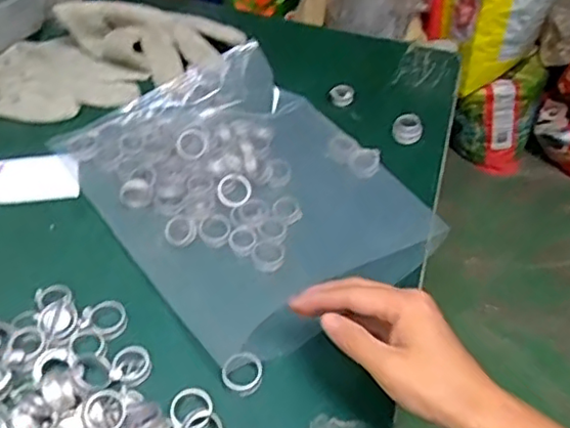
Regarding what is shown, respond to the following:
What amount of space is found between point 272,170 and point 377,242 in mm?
128

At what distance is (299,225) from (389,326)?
0.554ft

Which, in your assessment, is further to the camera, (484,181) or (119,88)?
(484,181)

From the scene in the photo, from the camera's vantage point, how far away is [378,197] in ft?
1.692

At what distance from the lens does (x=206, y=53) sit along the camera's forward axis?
2.235 feet

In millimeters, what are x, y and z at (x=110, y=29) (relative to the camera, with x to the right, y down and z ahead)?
(-183, -194, 668)

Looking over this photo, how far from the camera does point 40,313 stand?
45.5 cm

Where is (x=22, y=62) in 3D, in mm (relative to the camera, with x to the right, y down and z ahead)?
(-270, -155, 660)

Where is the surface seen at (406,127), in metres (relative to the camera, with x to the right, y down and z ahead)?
(0.118, -0.084, 0.603)

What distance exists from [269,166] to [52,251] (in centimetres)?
19.2

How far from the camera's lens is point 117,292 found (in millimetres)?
478

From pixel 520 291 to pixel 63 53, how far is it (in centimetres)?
111.3

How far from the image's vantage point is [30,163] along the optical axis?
570 millimetres

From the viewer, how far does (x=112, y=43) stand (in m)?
0.653

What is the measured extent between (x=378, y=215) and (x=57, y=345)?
0.254 m

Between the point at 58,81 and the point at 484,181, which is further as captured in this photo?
the point at 484,181

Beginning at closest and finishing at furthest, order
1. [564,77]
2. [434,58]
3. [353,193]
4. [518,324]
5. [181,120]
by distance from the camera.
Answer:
[353,193], [181,120], [434,58], [518,324], [564,77]

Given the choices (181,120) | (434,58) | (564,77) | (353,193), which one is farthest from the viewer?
(564,77)

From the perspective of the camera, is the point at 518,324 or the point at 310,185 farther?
the point at 518,324

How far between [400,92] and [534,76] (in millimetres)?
1156

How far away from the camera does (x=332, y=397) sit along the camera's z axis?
0.429m

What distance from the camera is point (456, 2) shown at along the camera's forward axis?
151.0cm

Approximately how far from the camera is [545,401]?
44.07 inches
